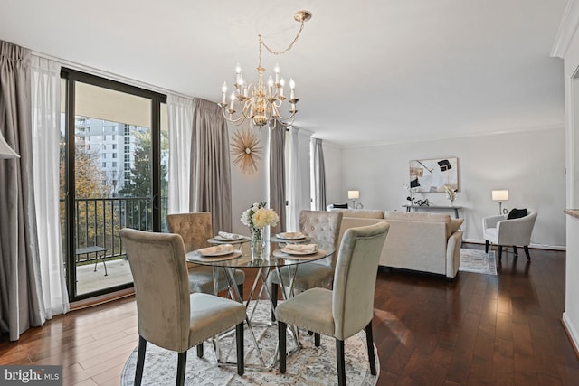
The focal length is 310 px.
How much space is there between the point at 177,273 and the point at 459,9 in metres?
2.49

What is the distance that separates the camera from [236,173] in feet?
15.8

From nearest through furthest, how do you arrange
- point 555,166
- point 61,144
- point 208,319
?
point 208,319 → point 61,144 → point 555,166

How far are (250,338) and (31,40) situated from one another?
3038mm

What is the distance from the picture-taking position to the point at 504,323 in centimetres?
270

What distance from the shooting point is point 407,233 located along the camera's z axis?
13.6 ft

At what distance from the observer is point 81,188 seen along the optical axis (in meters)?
3.25

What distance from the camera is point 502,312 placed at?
2938mm

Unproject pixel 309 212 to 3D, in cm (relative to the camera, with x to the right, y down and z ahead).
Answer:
(21, 21, 320)

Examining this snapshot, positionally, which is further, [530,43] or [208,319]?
[530,43]

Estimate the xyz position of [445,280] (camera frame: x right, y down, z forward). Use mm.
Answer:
(2030, 1142, 3969)

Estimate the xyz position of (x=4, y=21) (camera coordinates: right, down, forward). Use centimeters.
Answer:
(-209, -126, 223)

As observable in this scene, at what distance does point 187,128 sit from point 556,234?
22.6 feet

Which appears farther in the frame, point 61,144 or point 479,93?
point 479,93

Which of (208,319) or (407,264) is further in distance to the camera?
(407,264)

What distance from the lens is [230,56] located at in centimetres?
284

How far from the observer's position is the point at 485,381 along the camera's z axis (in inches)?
73.4

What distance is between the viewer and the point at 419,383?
1849 millimetres

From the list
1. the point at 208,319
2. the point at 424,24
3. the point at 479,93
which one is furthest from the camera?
the point at 479,93

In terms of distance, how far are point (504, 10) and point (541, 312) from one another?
2.71m

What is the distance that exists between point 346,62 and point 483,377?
9.02 ft

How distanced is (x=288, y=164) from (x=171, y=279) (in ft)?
15.2

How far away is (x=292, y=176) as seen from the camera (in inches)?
239
